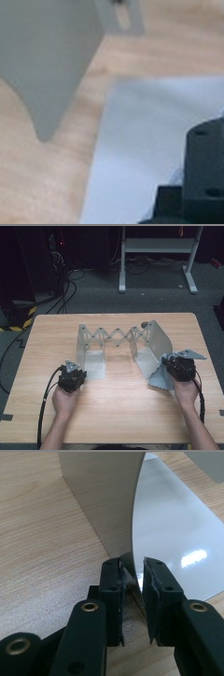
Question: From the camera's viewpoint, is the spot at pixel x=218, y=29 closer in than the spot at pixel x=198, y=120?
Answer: no

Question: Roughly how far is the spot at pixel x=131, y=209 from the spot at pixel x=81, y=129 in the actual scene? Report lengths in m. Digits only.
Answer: 0.057

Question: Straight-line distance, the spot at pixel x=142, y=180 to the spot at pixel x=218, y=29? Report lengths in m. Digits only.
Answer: 0.109

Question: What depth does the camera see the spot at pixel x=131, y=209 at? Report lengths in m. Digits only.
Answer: 0.204

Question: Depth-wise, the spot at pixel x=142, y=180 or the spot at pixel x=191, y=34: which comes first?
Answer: spot at pixel x=142, y=180

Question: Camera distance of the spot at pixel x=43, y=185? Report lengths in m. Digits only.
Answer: 0.226

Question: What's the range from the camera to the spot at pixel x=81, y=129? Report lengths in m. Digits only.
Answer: 0.245

